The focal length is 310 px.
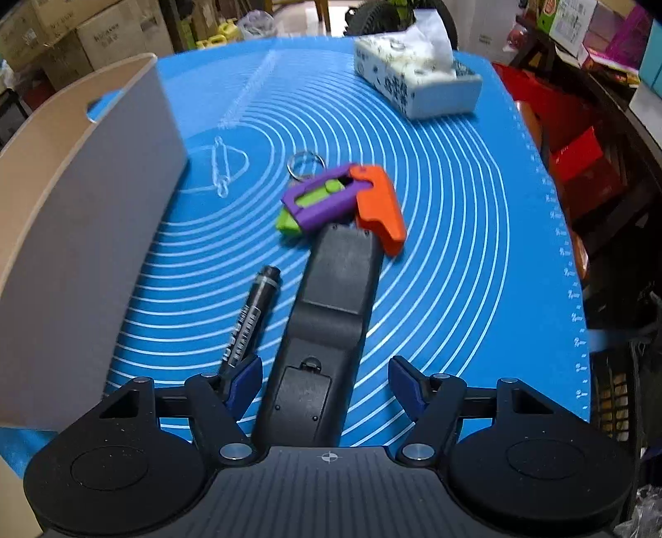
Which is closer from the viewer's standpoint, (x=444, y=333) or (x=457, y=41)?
(x=444, y=333)

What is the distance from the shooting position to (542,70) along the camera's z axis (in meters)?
0.66

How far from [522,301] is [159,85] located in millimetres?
310

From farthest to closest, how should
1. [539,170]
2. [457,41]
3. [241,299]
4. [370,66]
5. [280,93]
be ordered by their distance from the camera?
[457,41]
[280,93]
[370,66]
[539,170]
[241,299]

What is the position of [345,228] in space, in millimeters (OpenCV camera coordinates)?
(11, -42, 201)

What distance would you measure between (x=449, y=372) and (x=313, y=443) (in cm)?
9.0

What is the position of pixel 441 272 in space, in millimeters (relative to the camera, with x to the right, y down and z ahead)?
(76, -13, 200)

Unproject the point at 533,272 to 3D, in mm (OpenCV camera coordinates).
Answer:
(154, -15, 196)

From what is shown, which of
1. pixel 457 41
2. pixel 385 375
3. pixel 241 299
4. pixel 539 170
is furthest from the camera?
pixel 457 41

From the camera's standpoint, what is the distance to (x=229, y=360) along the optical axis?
16.6 cm

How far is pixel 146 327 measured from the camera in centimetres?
19.2

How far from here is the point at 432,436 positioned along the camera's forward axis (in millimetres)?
63

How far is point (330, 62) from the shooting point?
0.33 metres

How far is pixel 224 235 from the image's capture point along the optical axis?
8.69 inches

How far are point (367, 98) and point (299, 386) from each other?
0.30 m

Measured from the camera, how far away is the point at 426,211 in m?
0.22

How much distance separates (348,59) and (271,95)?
5.23 inches

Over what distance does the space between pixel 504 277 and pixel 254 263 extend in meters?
0.18

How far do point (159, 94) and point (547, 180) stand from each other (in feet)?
1.15

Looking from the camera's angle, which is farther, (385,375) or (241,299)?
(241,299)

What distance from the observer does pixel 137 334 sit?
0.19 m

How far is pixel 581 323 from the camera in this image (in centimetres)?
17.7
